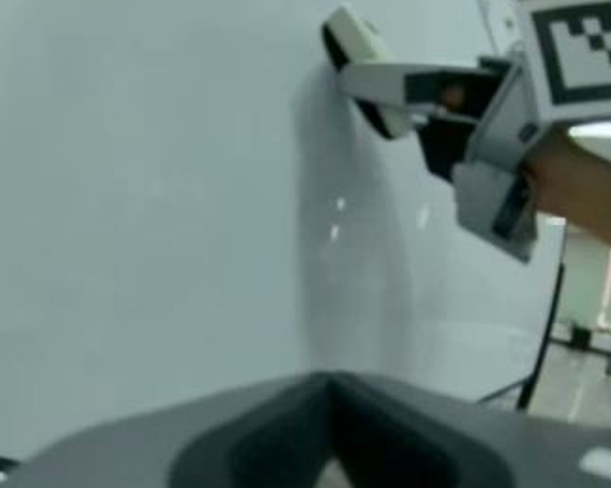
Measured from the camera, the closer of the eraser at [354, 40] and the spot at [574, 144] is the spot at [574, 144].
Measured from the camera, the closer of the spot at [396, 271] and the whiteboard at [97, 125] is the whiteboard at [97, 125].
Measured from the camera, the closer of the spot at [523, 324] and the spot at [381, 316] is the spot at [381, 316].
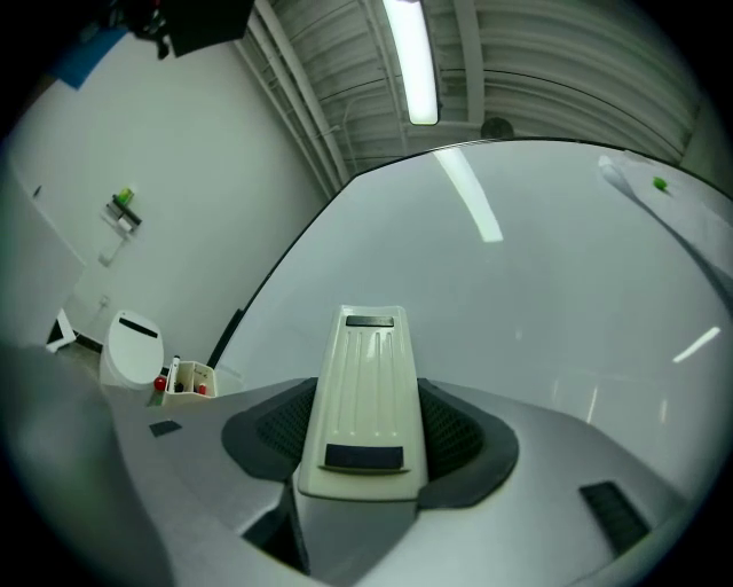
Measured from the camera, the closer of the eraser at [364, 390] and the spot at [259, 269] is the eraser at [364, 390].
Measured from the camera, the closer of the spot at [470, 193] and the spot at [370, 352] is the spot at [370, 352].
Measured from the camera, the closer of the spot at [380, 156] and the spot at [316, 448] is the spot at [316, 448].
